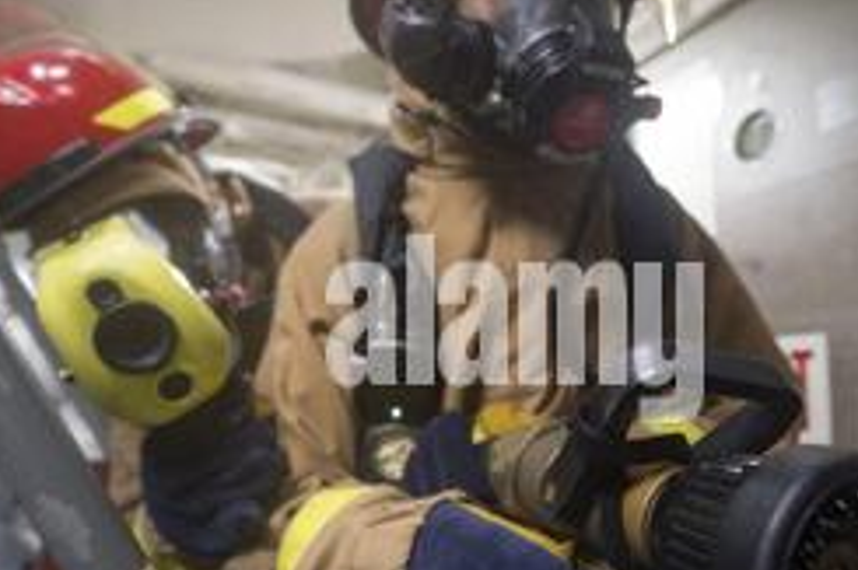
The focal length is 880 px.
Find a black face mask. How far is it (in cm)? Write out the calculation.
Pixel: (520, 54)
Edges: (390, 1), (656, 106)
Span in pixels = √((656 − 390)² + (106 − 1)²) = 286 px
True span ≈ 22.0 cm
Distance from the camera = focal length × true span / span in pixels = 880 × 22.0 / 286 = 67.7 cm
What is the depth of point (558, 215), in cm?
76.2
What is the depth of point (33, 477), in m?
0.44
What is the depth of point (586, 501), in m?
0.44
